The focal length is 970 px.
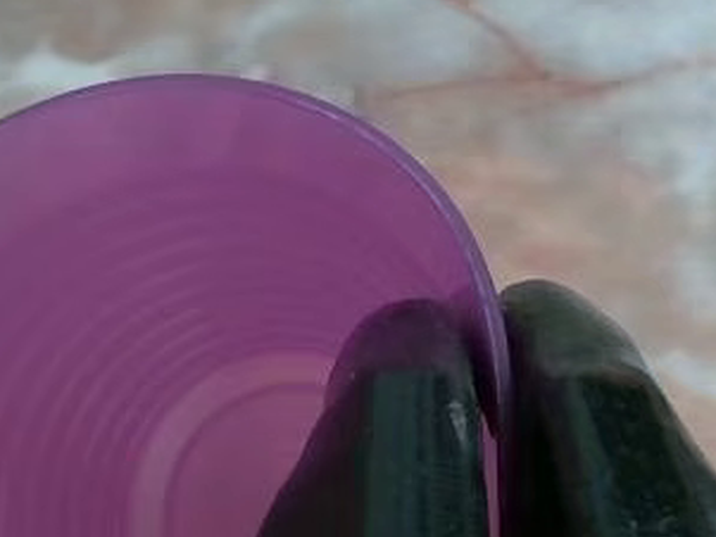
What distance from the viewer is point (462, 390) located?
0.073 meters

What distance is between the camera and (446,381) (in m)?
0.073

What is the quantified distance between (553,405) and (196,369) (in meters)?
0.092

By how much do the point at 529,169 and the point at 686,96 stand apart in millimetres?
40

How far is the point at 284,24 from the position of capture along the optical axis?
241 millimetres

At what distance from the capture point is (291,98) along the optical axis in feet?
0.342

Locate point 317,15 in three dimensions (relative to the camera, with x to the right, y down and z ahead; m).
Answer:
(-0.010, -0.063, 0.241)

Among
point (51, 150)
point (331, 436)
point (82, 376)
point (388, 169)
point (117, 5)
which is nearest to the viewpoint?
point (331, 436)

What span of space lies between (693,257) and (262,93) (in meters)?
0.120

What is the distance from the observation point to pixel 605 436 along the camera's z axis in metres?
0.067

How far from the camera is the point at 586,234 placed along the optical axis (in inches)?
7.94

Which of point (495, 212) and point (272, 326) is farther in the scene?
point (495, 212)

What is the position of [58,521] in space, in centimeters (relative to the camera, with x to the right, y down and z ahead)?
(-4.4, 3.7, 14.3)

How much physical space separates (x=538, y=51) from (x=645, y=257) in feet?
0.194

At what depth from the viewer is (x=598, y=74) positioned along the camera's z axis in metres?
0.219

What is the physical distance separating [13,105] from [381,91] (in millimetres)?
92

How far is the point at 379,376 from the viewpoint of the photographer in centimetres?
7.2

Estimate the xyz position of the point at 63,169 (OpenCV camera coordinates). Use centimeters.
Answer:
(-3.8, -1.3, 12.6)

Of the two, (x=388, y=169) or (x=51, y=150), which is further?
(x=51, y=150)

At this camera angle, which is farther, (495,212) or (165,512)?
(495,212)

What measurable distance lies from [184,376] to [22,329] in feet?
0.087

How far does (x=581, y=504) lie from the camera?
64mm

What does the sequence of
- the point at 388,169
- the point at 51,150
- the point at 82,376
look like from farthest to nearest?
the point at 82,376
the point at 51,150
the point at 388,169
